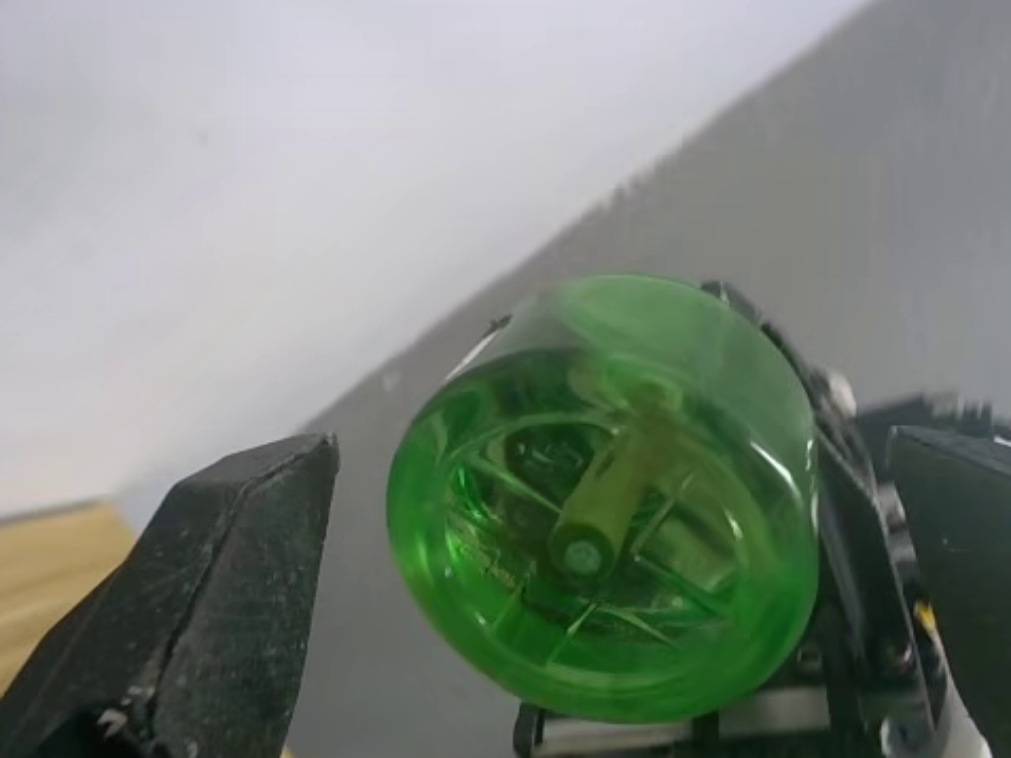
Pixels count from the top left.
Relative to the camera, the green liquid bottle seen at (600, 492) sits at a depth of 8.8 cm.
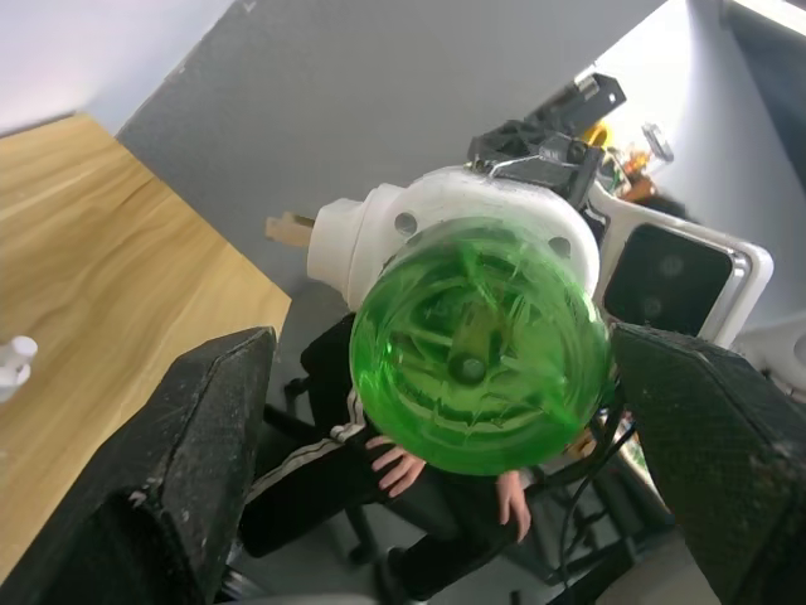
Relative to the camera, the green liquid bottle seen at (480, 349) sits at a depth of 10.0 cm.
